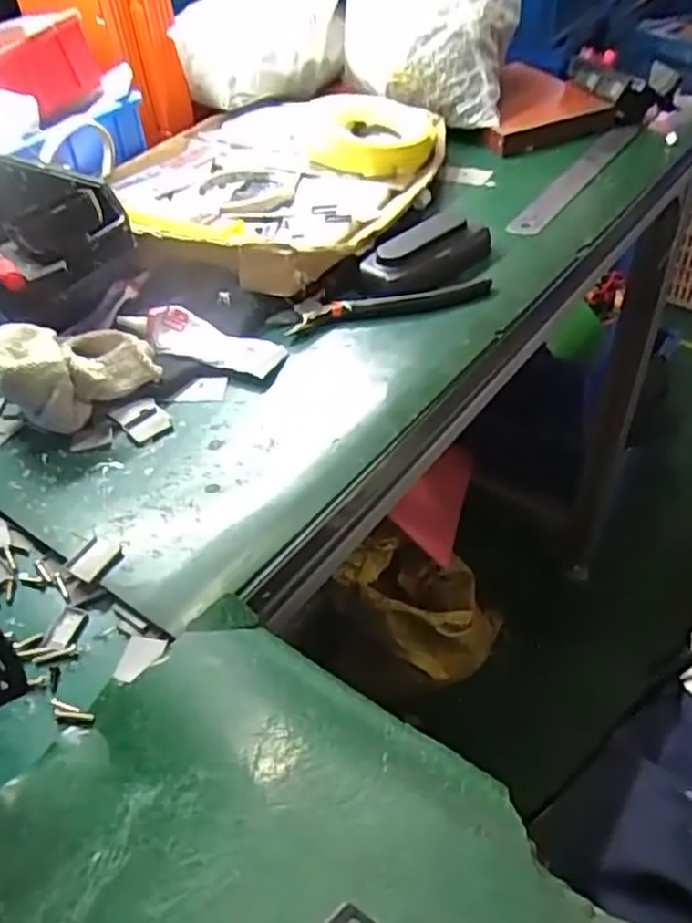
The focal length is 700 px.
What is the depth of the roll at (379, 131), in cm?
62.1
